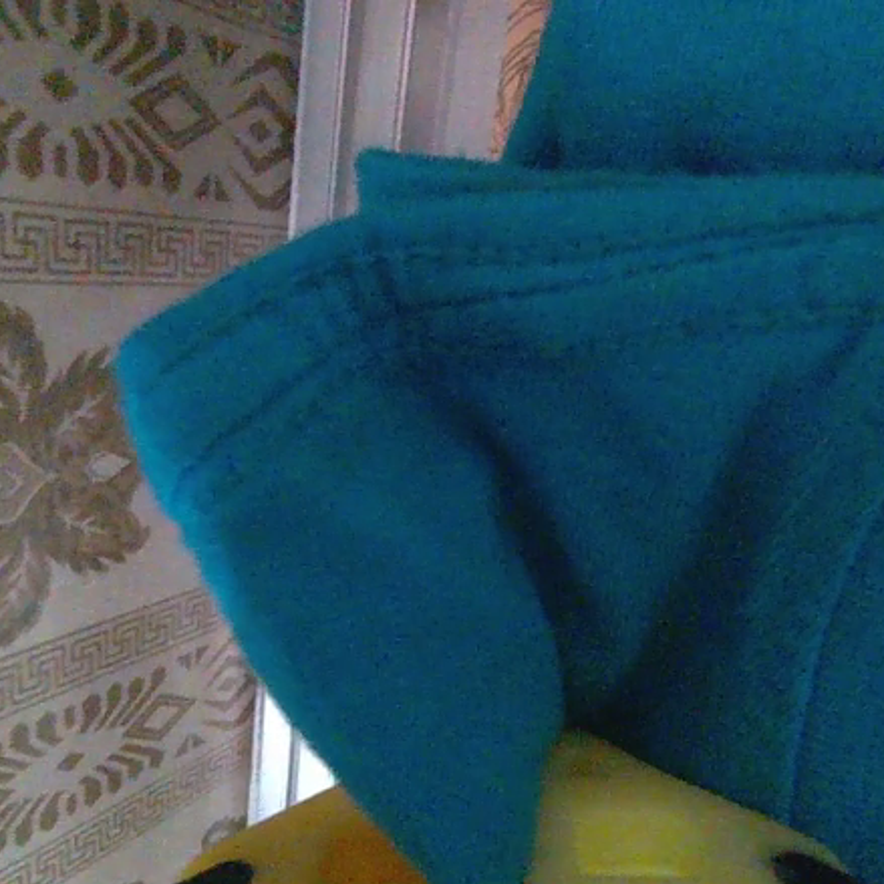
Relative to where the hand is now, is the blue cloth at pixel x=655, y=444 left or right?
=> right
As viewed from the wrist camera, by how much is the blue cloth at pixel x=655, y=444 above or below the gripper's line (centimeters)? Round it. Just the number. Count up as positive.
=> 4
